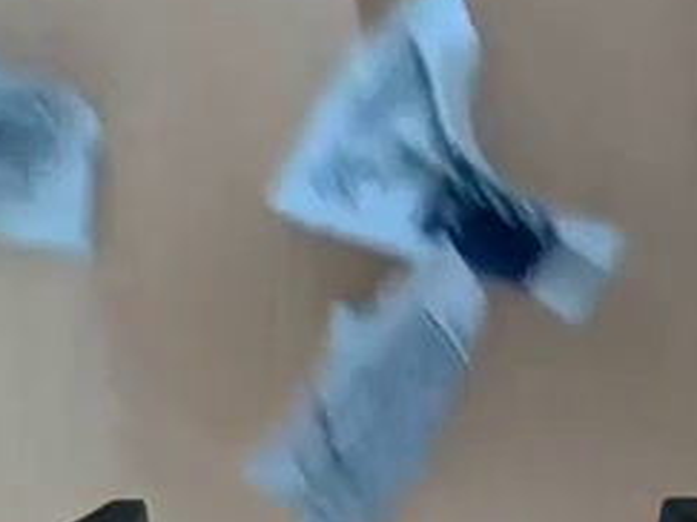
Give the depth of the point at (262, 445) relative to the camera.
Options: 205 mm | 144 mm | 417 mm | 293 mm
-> 144 mm
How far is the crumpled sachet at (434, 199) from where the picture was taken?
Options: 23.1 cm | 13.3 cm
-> 13.3 cm
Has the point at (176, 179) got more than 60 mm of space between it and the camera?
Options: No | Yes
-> Yes
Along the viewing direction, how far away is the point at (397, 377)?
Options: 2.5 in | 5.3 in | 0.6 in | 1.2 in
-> 5.3 in
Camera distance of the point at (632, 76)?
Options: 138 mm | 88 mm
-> 138 mm
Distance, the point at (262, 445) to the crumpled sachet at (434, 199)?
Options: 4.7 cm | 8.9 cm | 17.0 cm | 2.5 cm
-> 4.7 cm
